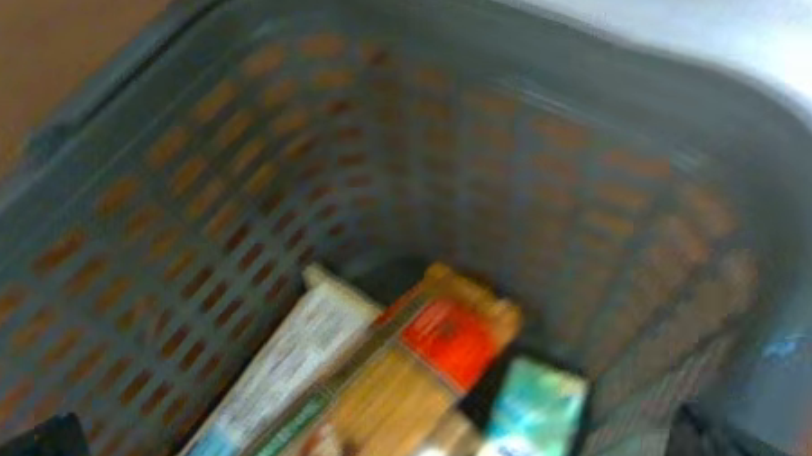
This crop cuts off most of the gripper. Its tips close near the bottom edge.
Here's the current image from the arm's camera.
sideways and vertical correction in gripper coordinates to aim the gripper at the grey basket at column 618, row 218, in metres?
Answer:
0.114 metres to the right, 0.045 metres down.
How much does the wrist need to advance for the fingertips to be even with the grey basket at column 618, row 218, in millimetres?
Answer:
186 millimetres.
